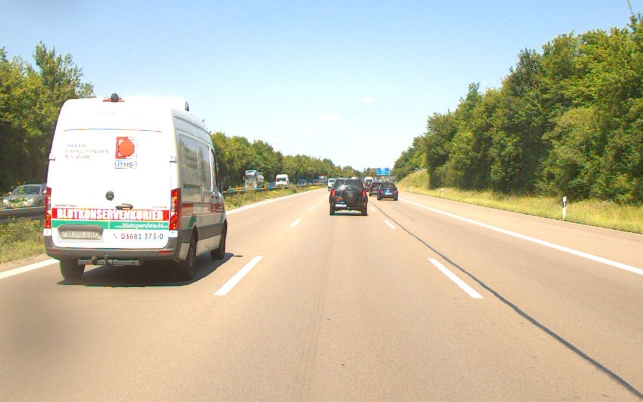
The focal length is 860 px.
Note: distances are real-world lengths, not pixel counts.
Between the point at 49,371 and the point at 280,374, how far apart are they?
1.86m

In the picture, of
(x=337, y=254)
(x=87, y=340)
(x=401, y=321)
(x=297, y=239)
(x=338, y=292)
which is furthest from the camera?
(x=297, y=239)

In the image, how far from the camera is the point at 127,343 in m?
8.19

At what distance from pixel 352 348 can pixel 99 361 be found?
2.24 metres

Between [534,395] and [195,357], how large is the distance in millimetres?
2943

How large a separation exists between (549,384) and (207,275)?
845cm

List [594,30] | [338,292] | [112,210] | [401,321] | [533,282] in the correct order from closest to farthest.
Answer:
[401,321]
[112,210]
[338,292]
[533,282]
[594,30]

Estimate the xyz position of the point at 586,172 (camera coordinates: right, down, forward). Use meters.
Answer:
(14.76, -1.53, 47.47)

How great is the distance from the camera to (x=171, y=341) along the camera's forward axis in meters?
8.30

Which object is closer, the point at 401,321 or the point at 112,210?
the point at 401,321

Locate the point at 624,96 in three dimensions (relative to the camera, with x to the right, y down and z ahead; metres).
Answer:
(15.50, -5.11, 43.51)

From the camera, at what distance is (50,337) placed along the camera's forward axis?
8.48m

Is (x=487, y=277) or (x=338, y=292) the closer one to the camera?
(x=338, y=292)

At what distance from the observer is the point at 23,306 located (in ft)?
34.4

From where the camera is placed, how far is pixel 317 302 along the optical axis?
10.9 m

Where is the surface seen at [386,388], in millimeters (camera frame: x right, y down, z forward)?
(485, 1325, 6430)

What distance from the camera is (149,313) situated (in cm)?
999

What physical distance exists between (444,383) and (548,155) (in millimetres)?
54266

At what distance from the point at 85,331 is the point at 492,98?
70.7 meters

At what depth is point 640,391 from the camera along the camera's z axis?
6427mm

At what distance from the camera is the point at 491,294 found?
39.3ft

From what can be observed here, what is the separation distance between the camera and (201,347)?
7.94m

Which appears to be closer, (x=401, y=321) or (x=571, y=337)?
(x=571, y=337)
